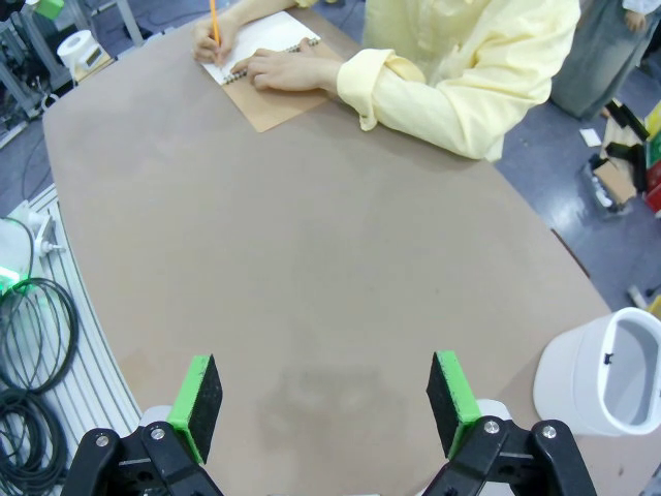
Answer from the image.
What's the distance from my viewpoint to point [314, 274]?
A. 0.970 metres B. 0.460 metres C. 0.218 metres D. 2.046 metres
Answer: B
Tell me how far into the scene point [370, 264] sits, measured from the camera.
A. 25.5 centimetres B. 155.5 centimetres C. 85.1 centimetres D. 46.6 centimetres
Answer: D
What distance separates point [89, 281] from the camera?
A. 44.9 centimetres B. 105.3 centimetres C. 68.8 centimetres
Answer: A
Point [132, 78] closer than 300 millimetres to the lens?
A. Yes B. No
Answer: B
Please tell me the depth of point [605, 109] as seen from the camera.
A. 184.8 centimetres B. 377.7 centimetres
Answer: A
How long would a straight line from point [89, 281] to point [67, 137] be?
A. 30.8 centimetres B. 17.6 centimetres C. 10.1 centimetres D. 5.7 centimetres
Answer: A
